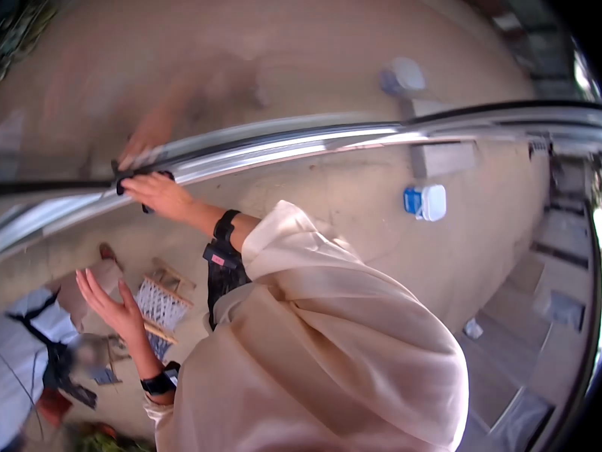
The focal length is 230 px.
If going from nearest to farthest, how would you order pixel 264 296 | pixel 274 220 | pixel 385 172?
1. pixel 264 296
2. pixel 274 220
3. pixel 385 172

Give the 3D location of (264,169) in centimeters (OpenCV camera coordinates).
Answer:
(-20.3, -32.3, 128.7)

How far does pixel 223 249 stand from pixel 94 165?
1.130 meters

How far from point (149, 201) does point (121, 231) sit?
0.880 metres

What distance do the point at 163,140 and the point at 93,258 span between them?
1.211 m

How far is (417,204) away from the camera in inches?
61.43

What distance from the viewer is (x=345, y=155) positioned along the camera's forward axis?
4.676 ft

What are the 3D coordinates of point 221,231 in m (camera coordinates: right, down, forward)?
(-0.133, 0.009, 0.373)

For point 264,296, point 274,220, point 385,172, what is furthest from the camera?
point 385,172

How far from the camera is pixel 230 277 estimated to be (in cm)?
60.7

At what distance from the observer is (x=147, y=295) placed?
3.025 ft

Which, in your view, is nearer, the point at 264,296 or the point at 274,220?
the point at 264,296

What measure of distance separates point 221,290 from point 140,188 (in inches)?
12.86

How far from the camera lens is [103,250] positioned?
0.968m

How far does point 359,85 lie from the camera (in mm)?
1331

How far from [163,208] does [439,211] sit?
1.765 m

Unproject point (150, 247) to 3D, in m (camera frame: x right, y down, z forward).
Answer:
(-0.817, 0.116, 1.077)

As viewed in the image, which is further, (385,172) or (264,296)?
(385,172)

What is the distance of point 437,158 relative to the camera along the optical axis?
159.0 centimetres

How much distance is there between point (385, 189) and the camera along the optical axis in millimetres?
1589

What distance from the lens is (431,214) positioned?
1498 millimetres

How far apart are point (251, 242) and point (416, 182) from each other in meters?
1.687
